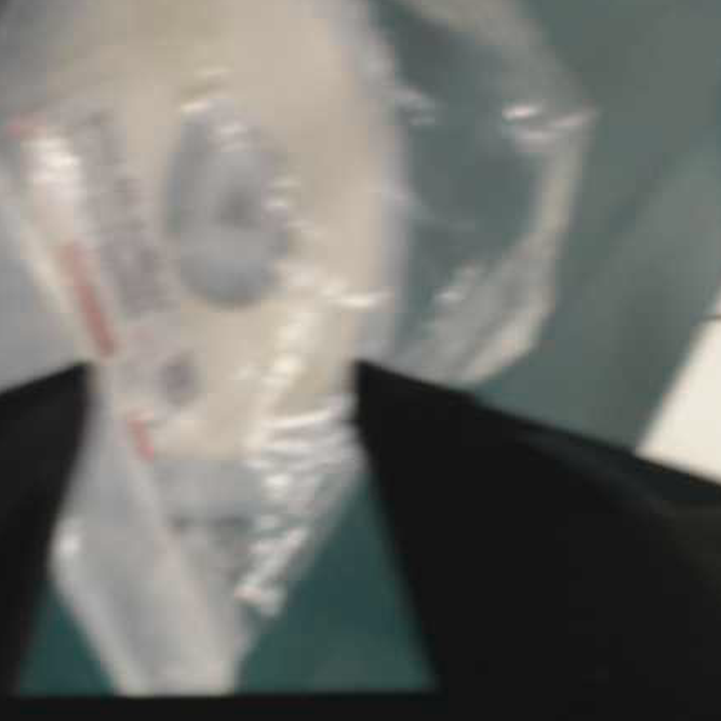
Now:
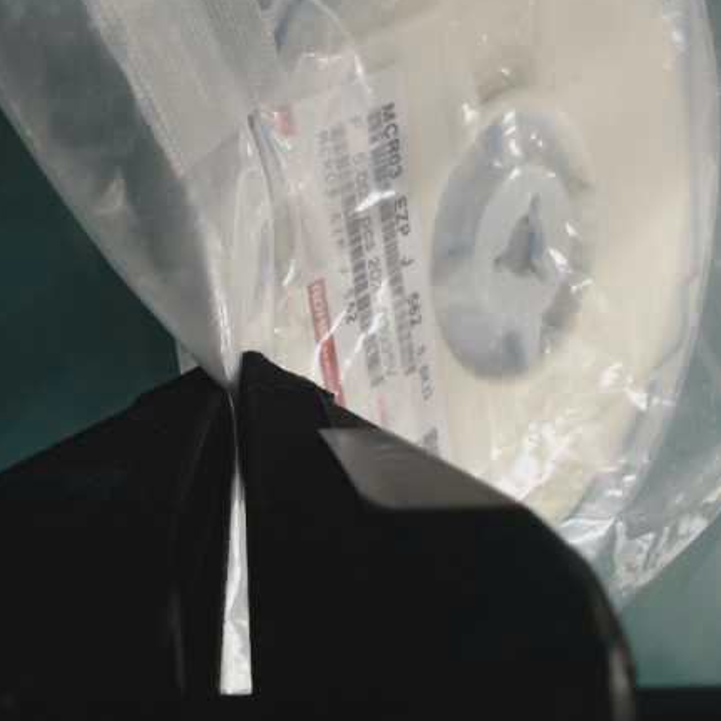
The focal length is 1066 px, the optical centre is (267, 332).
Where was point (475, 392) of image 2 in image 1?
[215, 316]
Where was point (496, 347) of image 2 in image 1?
[232, 283]
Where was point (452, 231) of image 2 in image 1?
[181, 194]
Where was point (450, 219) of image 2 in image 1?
[179, 185]
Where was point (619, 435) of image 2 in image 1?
[344, 358]
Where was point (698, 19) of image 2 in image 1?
[367, 43]
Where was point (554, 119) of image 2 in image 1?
[255, 115]
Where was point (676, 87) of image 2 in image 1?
[355, 93]
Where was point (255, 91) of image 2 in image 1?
[18, 90]
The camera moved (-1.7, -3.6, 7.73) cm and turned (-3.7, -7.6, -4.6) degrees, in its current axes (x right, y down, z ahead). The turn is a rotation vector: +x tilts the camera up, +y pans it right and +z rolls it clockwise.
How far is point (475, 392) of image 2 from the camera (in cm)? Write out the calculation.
Same point in image 1: (215, 316)
Lens distortion: small
Corrected for the turn = (215, 316) rotated by (3.7, 7.6, 4.6) degrees = (361, 248)
Shift in y = 248 - 392 = -144 px
Pixels from centre = 248 - 332 = -84 px
Depth = (focal length * move down - pixels from centre * move ahead) / shift = (1066 * (-3.6) - (-84) * 7.73) / (-144) = (-3837.6 - (-649.32)) / (-144) = -3188.28 / (-144) = 22.1 cm
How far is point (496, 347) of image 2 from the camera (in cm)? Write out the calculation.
Same point in image 1: (232, 283)
Lens distortion: small
Corrected for the turn = (232, 283) rotated by (3.7, 7.6, 4.6) degrees = (381, 216)
Shift in y = 216 - 347 = -131 px
Pixels from centre = 216 - 332 = -116 px
Depth = (focal length * move down - pixels from centre * move ahead) / shift = (1066 * (-3.6) - (-116) * 7.73) / (-131) = (-3837.6 - (-896.68)) / (-131) = -2940.92 / (-131) = 22.4 cm
